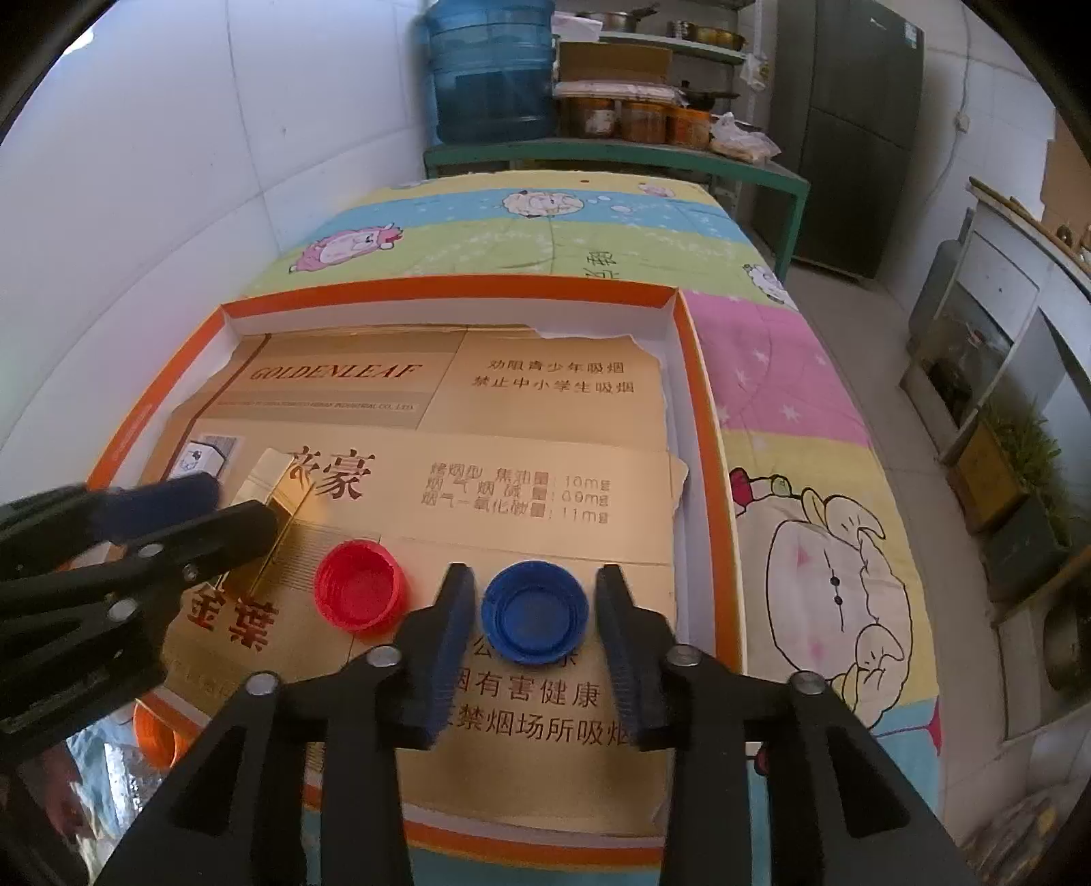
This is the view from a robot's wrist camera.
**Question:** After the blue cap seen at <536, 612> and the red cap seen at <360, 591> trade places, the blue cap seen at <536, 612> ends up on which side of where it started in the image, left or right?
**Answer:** Left.

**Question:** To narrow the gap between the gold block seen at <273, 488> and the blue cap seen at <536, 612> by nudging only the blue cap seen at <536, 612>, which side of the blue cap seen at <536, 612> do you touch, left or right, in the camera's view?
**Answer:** Right.

